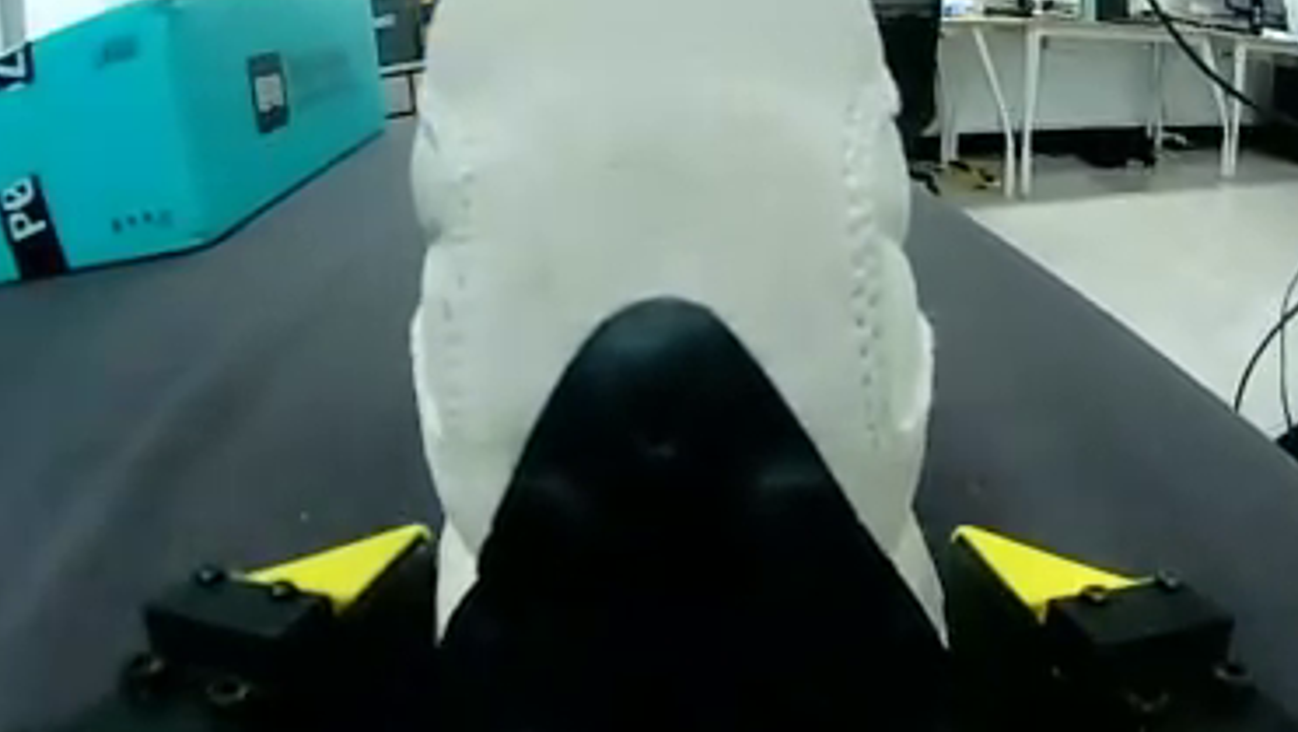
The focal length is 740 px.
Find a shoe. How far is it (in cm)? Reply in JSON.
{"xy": [659, 106], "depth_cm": 6.6}
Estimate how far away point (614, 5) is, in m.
0.065
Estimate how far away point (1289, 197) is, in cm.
273.3
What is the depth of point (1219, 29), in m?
2.839
